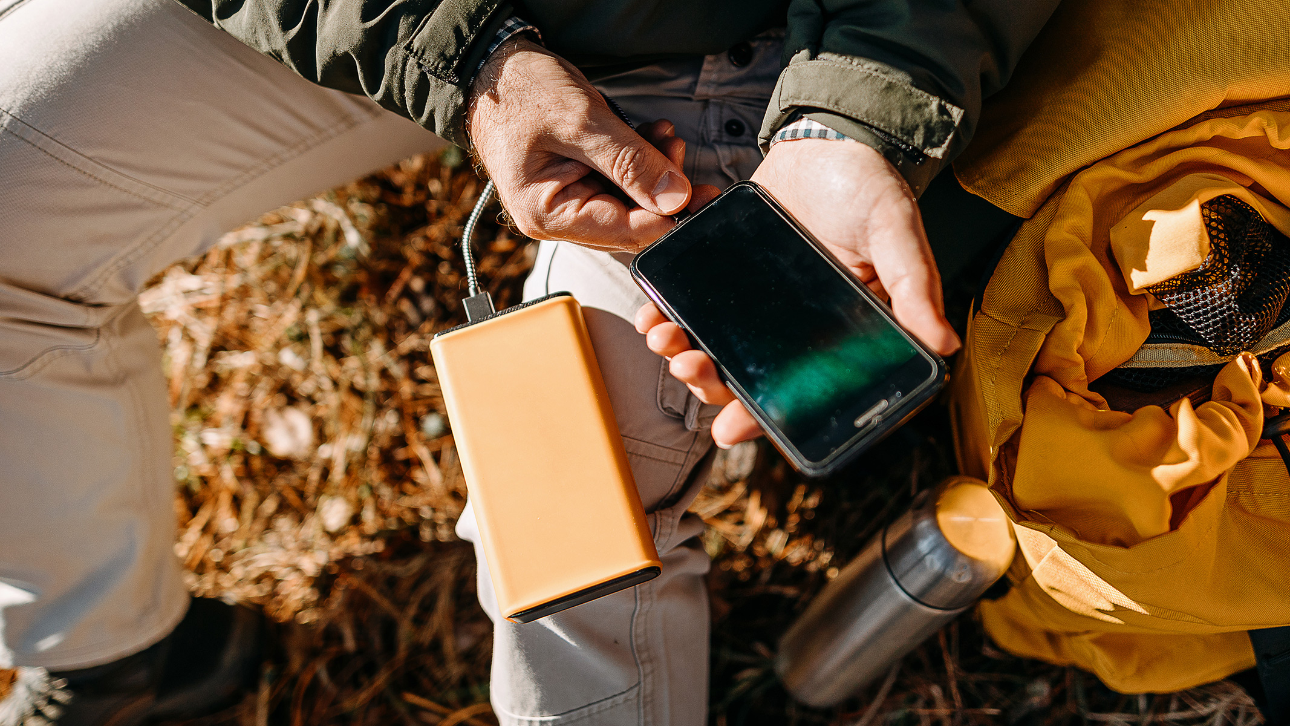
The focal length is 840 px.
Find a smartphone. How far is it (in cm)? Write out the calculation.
Pixel: (788, 329)
Edges: (680, 223), (894, 429)
Size in the image = sqrt((894 - 680)^2 + (429 - 223)^2) = 297 px
Real size: about 15.1 cm
Depth = focal length * real size / size in the image = 840 * 15.1 / 297 = 42.7 cm
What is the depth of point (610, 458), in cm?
46.3
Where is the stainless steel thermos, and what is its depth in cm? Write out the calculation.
Pixel: (897, 591)
Edges: (788, 689), (997, 503)
Size in the image = sqrt((997 - 788)^2 + (689 - 503)^2) = 280 px
Real size: about 19.1 cm
Depth = focal length * real size / size in the image = 840 * 19.1 / 280 = 57.3 cm
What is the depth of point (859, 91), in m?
0.42
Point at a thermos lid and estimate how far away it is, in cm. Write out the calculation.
Pixel: (949, 546)
Edges: (900, 588), (997, 502)
Size in the image = sqrt((997 - 900)^2 + (588 - 502)^2) = 130 px
Real size: about 8.3 cm
Depth = focal length * real size / size in the image = 840 * 8.3 / 130 = 53.6 cm
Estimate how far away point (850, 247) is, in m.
0.44
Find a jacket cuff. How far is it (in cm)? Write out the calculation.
Pixel: (868, 110)
Edges: (781, 79), (958, 143)
Size in the image = sqrt((958 - 781)^2 + (143 - 79)^2) = 188 px
Real size: about 9.6 cm
Depth = focal length * real size / size in the image = 840 * 9.6 / 188 = 42.9 cm
